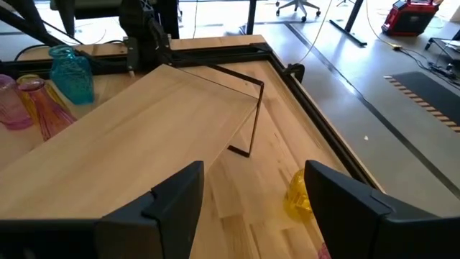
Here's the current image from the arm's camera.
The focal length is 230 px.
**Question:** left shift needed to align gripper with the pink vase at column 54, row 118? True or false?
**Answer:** True

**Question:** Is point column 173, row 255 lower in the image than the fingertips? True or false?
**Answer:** True.

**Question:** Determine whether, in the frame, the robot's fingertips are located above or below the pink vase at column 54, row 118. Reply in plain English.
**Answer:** In the frame, the robot's fingertips are below the pink vase at column 54, row 118.

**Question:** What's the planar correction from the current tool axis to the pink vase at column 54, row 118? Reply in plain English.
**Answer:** The in-plane displacement from the gripper axis to the pink vase at column 54, row 118 amounts to 32.6 cm left and 6.9 cm down.

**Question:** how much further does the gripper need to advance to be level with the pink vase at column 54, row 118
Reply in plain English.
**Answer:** The approach depth from the fingertips to the pink vase at column 54, row 118 is about 29.0 cm.

